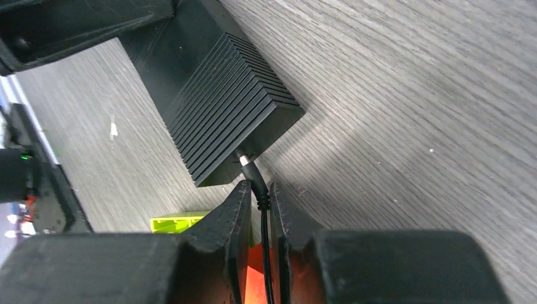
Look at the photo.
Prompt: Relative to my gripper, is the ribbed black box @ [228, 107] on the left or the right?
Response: left

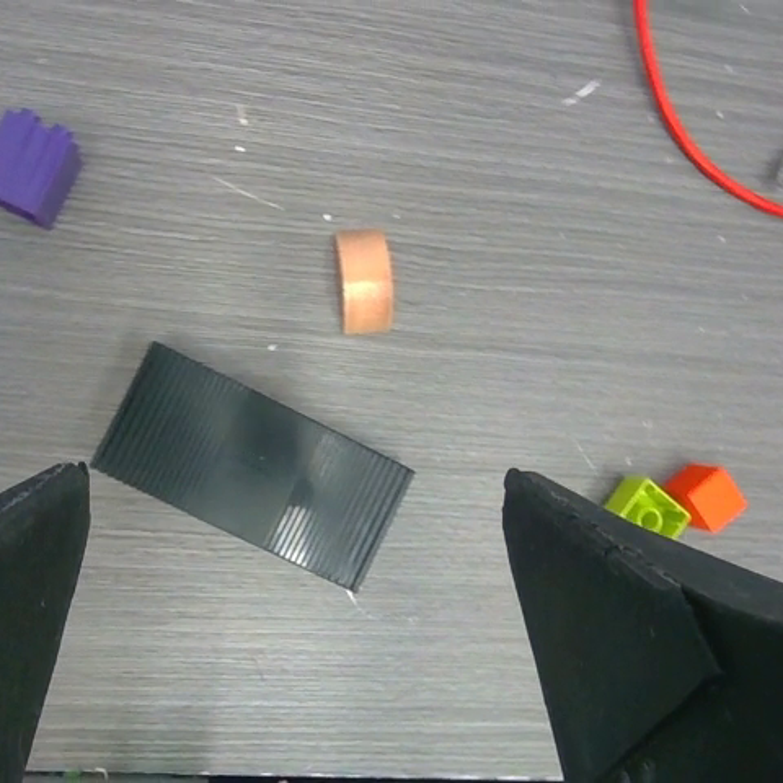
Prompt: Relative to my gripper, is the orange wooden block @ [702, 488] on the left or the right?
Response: right

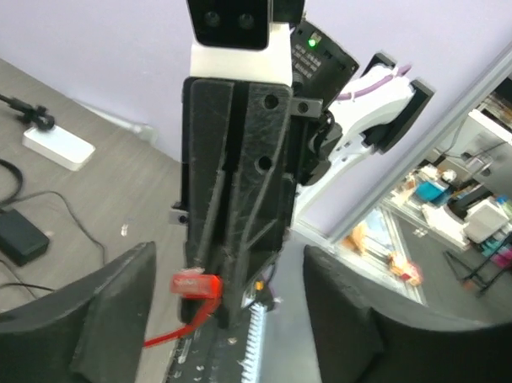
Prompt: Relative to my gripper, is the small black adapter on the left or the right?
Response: left

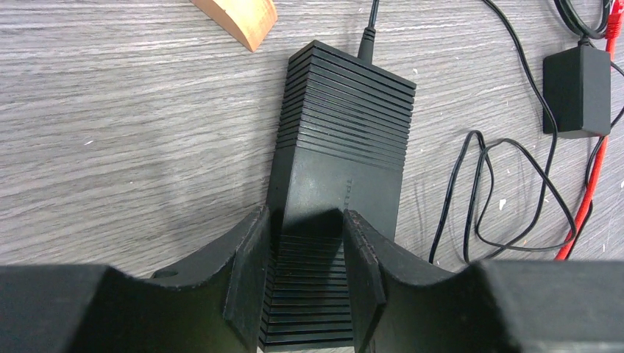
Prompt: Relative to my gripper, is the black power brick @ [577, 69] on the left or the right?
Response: right

